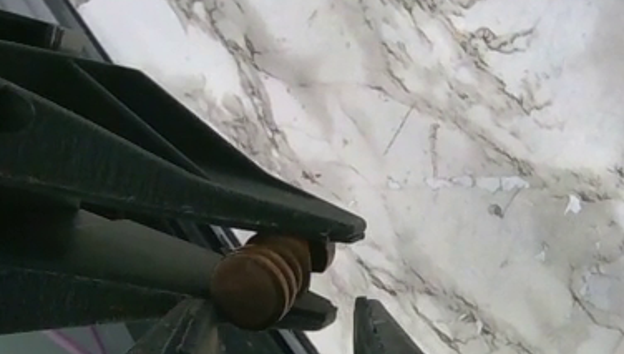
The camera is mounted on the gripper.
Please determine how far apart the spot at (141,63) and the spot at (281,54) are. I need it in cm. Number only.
14.0
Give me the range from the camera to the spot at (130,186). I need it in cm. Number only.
14.1
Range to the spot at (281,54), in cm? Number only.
42.1
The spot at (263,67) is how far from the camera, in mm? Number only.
432
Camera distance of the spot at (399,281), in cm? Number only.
37.8
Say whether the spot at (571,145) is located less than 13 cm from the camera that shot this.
No.
